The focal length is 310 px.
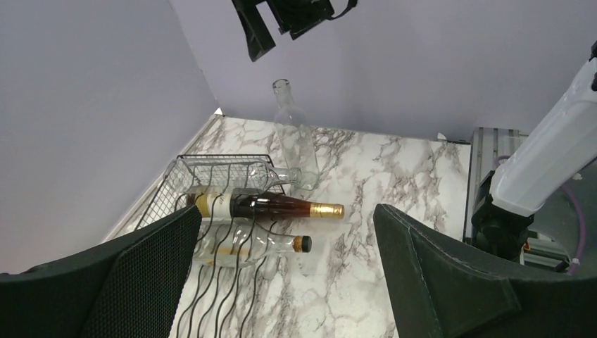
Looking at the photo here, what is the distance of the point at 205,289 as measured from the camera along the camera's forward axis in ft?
1.857

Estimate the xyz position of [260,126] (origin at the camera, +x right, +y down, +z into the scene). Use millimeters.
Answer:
(-118, -134, 883)

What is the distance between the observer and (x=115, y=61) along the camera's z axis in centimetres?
66.8

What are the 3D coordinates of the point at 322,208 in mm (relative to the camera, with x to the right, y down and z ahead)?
(40, 67, 580)

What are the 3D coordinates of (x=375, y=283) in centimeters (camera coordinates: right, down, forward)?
(12.6, 18.9, 51.7)

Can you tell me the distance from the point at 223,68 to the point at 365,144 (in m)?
0.461

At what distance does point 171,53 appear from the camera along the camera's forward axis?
79.9 cm

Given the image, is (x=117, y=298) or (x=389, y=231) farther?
(x=389, y=231)

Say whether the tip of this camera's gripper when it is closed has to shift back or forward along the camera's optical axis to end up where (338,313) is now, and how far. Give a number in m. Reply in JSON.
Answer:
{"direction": "forward", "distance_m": 0.348}

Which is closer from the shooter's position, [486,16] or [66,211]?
[486,16]

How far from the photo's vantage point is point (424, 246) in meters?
0.093

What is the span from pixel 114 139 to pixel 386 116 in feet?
2.147

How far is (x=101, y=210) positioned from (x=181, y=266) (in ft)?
2.310

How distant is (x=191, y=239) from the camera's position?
0.449 feet

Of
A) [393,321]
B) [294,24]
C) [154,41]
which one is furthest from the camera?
[154,41]

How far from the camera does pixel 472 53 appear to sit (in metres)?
0.593

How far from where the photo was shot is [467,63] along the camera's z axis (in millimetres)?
611

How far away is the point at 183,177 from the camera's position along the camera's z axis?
62.0 cm

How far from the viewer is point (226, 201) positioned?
60.3 centimetres

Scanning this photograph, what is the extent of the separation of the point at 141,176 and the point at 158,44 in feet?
1.100

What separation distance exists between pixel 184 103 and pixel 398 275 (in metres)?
0.870

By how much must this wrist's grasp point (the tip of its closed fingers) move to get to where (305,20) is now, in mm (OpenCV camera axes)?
(13, -210, 231)

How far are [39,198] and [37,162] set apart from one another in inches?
2.81

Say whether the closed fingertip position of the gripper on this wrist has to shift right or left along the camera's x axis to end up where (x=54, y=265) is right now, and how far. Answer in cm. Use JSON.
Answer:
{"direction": "left", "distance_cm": 5.6}

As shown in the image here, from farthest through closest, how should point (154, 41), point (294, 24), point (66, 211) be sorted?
point (154, 41), point (66, 211), point (294, 24)

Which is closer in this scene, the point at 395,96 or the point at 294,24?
the point at 294,24

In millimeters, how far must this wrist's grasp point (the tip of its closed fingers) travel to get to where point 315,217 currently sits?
489
